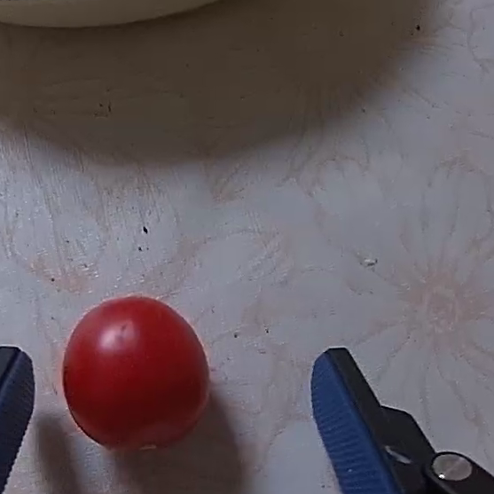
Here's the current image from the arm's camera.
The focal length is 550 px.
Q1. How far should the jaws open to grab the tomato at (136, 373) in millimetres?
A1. ~30 mm

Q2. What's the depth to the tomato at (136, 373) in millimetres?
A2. ~101 mm

